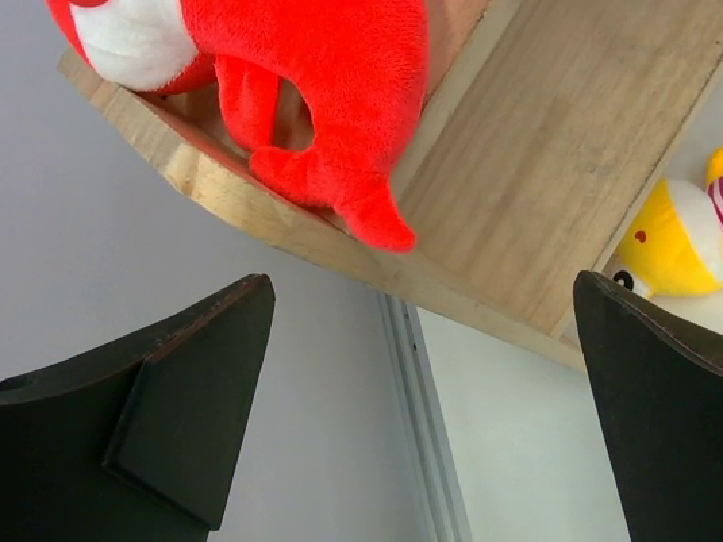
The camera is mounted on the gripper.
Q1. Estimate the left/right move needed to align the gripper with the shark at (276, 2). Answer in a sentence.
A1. It comes to 4.6 centimetres left.

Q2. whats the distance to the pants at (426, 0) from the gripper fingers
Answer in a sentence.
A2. No pants in view, so I can't say.

